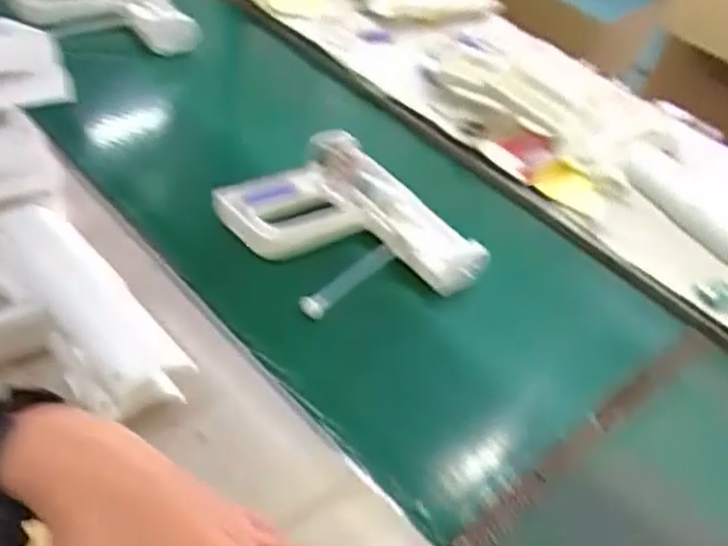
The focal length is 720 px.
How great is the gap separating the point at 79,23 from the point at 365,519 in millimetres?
770

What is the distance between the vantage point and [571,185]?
88.1 cm

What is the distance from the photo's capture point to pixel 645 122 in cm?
94.8

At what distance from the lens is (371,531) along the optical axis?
19.00 inches

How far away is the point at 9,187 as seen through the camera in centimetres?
57.0

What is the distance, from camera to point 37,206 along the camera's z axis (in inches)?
22.64

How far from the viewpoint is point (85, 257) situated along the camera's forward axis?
568 mm

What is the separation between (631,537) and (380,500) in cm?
25.5

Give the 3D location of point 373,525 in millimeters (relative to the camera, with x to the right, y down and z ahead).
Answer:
(6, 174, 485)

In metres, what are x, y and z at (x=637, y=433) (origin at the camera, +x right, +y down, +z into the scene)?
(0.231, 0.136, 0.607)

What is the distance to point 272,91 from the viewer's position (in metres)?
1.025

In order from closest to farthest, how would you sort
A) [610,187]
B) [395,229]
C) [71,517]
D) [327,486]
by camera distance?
[71,517] < [327,486] < [395,229] < [610,187]

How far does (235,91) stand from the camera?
102.3cm

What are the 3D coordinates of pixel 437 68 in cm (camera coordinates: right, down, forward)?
(9.8, -27.4, 99.4)

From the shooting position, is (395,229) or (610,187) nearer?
(395,229)

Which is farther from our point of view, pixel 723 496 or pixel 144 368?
pixel 723 496

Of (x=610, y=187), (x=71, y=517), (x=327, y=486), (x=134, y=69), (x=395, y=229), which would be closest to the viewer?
(x=71, y=517)

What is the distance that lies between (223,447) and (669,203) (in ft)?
1.944

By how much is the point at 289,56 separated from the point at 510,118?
1.065 ft

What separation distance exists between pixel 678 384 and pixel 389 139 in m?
0.474

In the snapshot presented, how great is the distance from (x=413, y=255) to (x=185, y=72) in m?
0.514

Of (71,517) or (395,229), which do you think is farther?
(395,229)

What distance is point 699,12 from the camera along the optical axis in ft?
4.261
